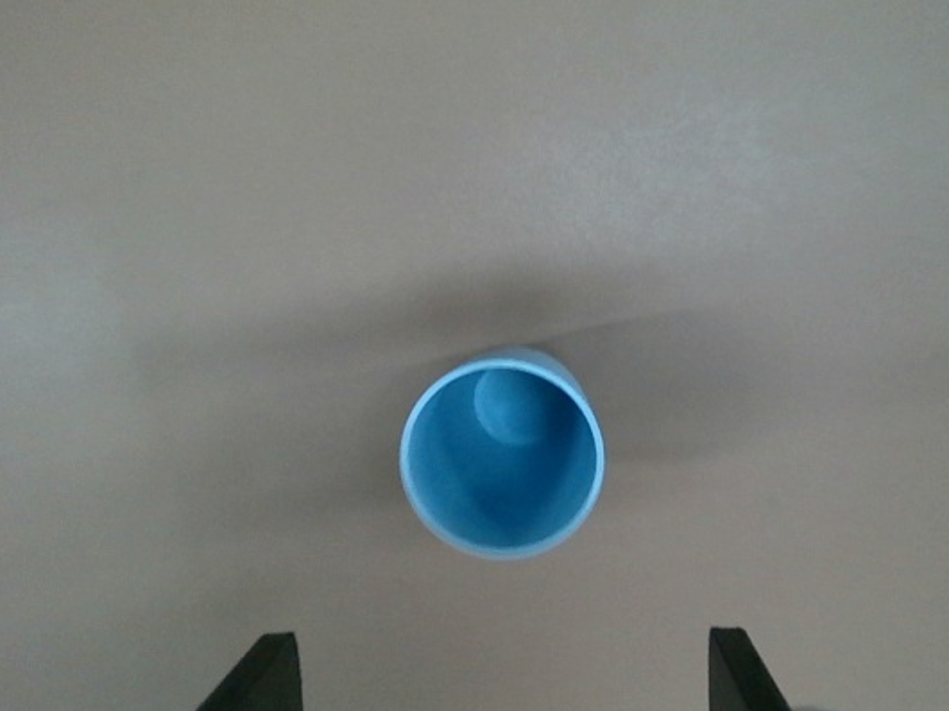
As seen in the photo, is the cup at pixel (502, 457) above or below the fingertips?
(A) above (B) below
(A)

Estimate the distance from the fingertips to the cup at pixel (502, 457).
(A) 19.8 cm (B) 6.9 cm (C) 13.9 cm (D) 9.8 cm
(A)

